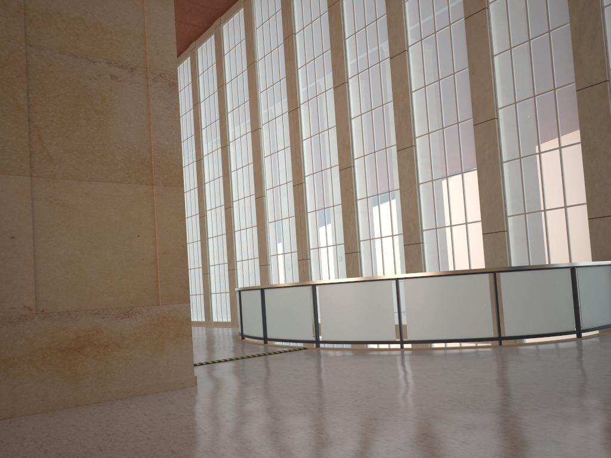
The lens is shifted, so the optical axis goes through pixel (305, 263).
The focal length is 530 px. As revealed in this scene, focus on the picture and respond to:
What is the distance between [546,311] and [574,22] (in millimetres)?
8172

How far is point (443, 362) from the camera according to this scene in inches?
396

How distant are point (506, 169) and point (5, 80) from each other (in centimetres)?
1349

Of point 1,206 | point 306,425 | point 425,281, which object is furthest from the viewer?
point 425,281

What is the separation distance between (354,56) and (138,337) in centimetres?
1662

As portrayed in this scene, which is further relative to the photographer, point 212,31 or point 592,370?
point 212,31

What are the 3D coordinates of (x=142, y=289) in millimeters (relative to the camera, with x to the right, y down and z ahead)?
(-2731, 436, 8868)

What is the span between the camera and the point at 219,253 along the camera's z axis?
102 feet

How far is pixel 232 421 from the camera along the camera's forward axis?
254 inches

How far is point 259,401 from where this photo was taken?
7529mm

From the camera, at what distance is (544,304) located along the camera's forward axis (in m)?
12.0

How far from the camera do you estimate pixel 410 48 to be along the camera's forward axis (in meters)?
19.1

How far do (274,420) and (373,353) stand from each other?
6.04 metres

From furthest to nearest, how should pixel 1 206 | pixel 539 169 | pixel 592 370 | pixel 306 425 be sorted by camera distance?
1. pixel 539 169
2. pixel 592 370
3. pixel 1 206
4. pixel 306 425

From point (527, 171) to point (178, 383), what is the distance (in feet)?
39.2

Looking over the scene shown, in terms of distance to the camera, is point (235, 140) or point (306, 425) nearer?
point (306, 425)

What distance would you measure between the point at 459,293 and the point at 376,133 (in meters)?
10.3

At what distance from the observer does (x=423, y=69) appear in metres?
18.6

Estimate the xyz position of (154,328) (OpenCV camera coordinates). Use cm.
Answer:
(-254, 109, 891)

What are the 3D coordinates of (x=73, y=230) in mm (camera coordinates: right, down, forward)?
(-3634, -519, 8278)

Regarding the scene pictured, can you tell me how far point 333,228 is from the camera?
2270cm

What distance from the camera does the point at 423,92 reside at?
18637mm

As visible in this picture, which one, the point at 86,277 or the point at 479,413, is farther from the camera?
the point at 86,277
